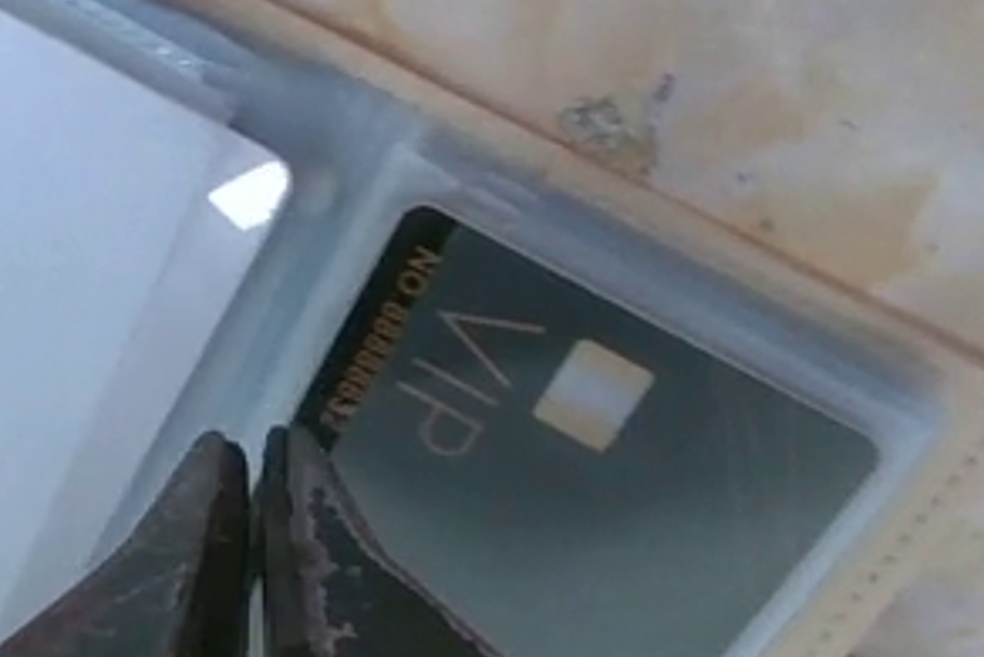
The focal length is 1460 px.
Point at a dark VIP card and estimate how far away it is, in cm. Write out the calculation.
Pixel: (594, 480)
Opposite edges: (331, 352), (767, 601)
Apparent size = √((767 - 331)² + (601 - 352)²) = 502 px
Physical size ≈ 5.7 cm
Distance = focal length × physical size / apparent size = 1460 × 5.7 / 502 = 16.6 cm
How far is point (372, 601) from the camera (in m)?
0.097
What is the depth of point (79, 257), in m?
0.159
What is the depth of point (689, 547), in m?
0.161
